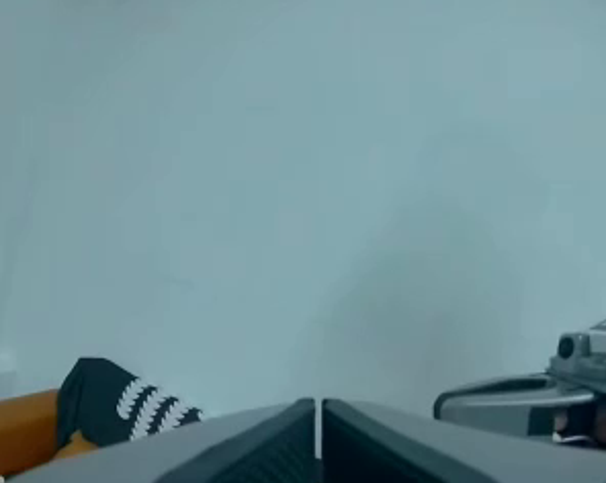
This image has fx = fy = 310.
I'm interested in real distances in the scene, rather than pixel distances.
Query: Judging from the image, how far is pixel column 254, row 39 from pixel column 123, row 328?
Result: 89.1 centimeters
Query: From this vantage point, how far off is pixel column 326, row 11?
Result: 75.9 centimeters
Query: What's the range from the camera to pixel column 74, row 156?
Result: 91.8 centimeters
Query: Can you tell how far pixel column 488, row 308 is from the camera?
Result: 55.3 centimeters
